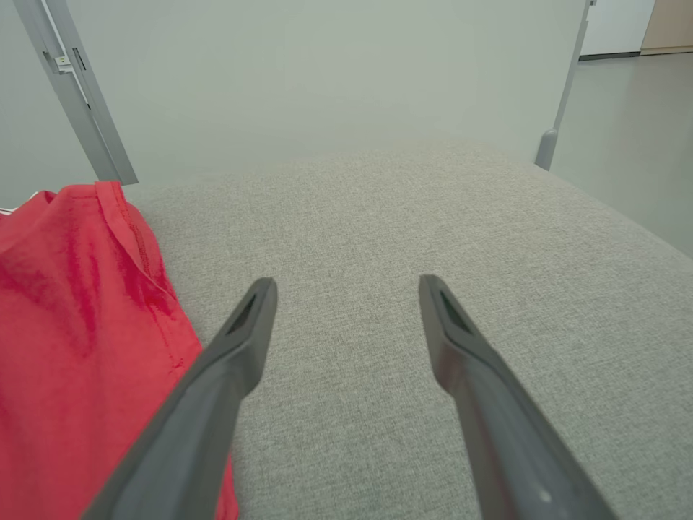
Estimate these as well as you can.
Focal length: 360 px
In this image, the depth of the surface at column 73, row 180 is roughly 26.6 in.
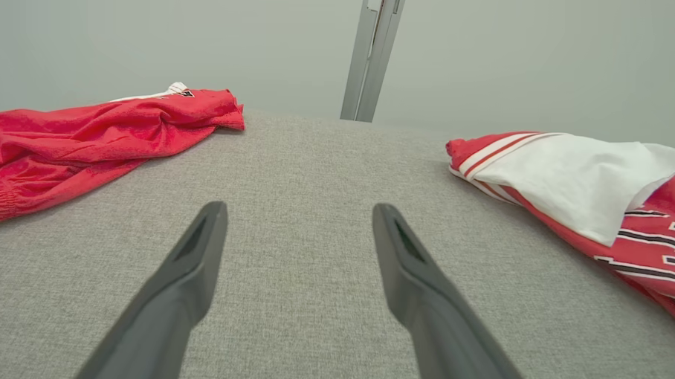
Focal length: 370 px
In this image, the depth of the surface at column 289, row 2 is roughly 26.1 in.
